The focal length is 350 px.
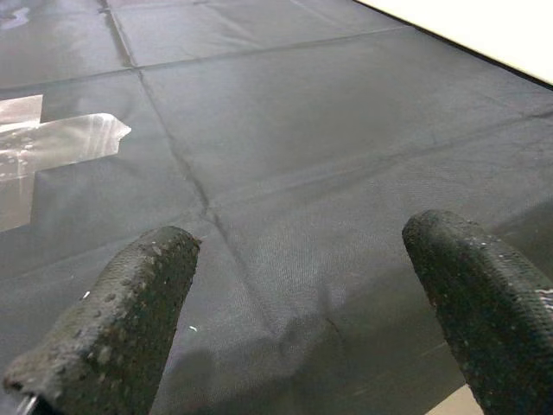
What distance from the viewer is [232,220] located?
0.662 ft

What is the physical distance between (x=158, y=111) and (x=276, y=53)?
15.5 cm

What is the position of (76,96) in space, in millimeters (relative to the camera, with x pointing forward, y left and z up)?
(290, 171, 90)

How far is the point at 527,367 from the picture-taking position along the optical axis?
6.0cm

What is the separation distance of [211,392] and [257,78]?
0.886 ft

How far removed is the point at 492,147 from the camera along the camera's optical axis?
26.1 cm

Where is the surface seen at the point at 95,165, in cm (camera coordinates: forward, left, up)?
(23.0, 12.2, 2.5)

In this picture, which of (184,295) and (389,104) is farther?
(389,104)

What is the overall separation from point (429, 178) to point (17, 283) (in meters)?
0.242

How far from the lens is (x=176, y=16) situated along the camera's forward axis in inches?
16.94

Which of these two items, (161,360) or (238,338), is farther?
(238,338)

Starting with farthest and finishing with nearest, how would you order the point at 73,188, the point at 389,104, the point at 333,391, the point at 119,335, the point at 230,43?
the point at 230,43 > the point at 389,104 > the point at 73,188 > the point at 333,391 > the point at 119,335

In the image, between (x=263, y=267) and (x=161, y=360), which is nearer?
(x=161, y=360)

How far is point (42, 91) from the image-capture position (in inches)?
11.60

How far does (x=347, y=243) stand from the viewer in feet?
0.633

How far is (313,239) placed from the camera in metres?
0.194

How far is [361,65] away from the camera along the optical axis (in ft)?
1.170

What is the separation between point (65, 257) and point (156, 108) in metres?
0.148

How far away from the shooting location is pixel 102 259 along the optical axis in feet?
0.582

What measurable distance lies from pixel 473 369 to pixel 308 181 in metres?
0.164

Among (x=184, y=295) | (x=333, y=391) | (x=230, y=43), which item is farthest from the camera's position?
(x=230, y=43)

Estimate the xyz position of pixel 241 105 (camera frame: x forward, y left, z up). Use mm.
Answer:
(290, 32, 81)

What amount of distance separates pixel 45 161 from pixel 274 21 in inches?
12.64
